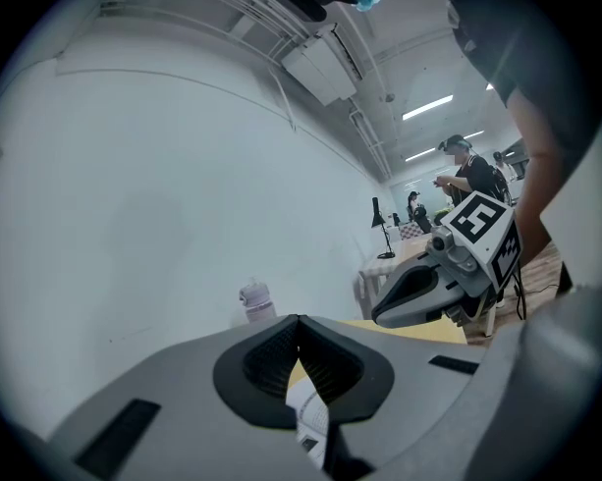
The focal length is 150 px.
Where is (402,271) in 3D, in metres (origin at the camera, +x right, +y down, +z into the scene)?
(0.137, 0.042, 0.179)

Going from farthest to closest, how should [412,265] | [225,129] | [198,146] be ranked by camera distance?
[225,129] → [198,146] → [412,265]

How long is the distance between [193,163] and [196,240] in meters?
0.307

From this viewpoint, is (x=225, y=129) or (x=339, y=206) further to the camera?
(x=339, y=206)

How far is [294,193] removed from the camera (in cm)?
87.3

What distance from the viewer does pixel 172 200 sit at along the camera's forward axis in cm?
37.8

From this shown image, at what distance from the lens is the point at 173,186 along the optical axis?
15.20 inches

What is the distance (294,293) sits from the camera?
670 millimetres

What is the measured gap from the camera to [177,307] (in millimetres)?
322

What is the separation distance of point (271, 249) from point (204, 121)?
2.287 feet

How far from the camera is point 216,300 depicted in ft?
1.358

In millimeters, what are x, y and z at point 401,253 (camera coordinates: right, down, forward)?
(885, 116, 1176)

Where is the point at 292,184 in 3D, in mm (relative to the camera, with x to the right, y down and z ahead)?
(-54, -351, 887)

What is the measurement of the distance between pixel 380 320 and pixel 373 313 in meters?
0.013

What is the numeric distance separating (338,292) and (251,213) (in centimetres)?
74.4

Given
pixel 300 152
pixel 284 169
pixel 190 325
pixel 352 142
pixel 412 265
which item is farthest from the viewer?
pixel 352 142

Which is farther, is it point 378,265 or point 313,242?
point 378,265

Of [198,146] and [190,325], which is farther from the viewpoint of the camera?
[198,146]

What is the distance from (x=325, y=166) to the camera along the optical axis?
4.588ft

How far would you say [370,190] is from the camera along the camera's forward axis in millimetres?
3080

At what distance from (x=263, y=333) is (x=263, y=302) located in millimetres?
335

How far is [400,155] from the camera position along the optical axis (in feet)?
14.137

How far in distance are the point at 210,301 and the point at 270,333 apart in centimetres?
43.7
